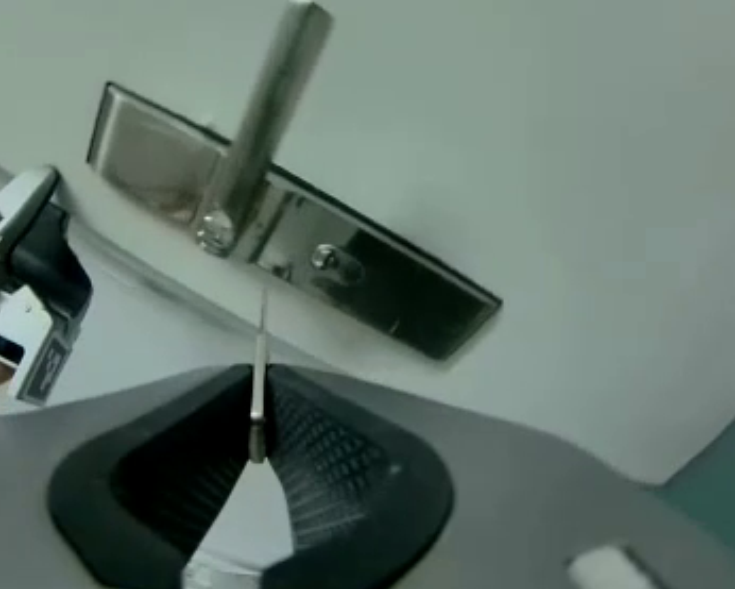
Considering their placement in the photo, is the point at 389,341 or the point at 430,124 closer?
the point at 430,124

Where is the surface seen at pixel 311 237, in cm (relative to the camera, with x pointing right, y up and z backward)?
(-3.7, 3.8, -21.3)

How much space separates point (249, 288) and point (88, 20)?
24.1 cm

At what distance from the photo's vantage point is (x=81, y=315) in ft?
0.634

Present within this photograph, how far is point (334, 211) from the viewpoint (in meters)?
0.205

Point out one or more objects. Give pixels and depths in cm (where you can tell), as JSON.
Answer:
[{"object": "lock plate", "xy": [383, 281], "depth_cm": 23.9}, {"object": "handle", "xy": [266, 124], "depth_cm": 11.7}, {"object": "key", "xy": [258, 394]}, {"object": "keyhole", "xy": [323, 260], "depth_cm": 22.5}]

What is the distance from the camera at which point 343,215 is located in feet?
0.679

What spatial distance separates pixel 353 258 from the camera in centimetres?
22.6

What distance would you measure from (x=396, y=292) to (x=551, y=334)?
0.156 metres

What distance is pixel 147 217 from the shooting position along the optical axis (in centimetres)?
20.2

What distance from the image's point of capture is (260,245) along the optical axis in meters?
0.214

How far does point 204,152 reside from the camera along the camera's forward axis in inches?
6.66

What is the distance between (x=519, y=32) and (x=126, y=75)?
256 millimetres

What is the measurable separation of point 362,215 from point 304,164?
0.168 ft

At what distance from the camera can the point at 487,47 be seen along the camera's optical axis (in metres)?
0.157

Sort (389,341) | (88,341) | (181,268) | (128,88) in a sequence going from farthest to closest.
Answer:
(88,341), (389,341), (181,268), (128,88)

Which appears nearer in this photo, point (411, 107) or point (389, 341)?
point (411, 107)

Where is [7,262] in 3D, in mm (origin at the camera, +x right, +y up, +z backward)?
(-244, 4, -134)
